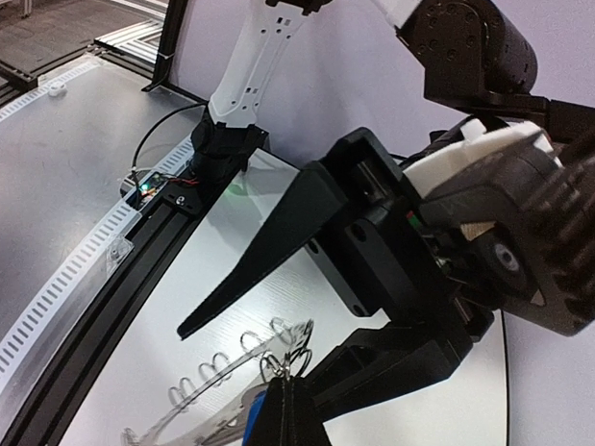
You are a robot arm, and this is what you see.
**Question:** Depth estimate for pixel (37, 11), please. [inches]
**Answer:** About 80.3 in from the camera.

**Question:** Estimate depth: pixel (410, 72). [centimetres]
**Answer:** Approximately 55.2 cm.

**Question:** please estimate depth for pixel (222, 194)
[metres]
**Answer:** Its depth is about 0.564 m.

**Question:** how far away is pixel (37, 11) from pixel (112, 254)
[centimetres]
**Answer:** 352.0 cm

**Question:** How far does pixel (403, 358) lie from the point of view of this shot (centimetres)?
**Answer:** The camera is 10.5 cm from pixel (403, 358).

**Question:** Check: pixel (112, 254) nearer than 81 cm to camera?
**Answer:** yes

